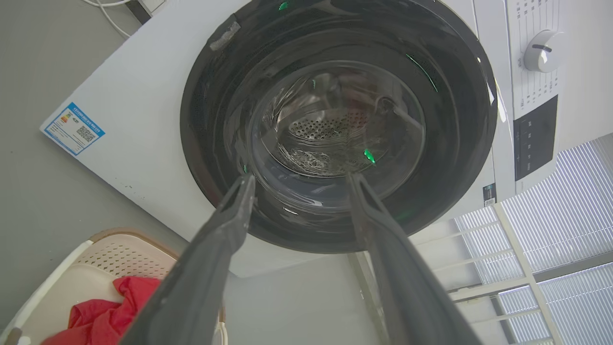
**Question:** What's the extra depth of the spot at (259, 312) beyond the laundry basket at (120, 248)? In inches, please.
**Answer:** Approximately 14.4 in

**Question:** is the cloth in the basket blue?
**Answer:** No, it's red.

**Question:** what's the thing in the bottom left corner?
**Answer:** It's a light-coloured laundry basket with holes in its side.

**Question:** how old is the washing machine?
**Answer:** Can't tell the machine's age from a photo.

